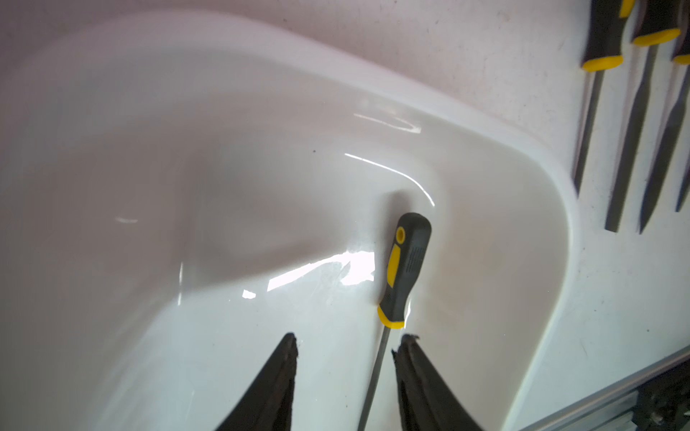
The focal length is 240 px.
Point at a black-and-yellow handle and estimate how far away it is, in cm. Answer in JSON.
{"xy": [413, 231], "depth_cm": 11.8}
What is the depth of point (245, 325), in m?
0.13
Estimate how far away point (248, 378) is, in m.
0.14
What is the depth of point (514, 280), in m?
0.10
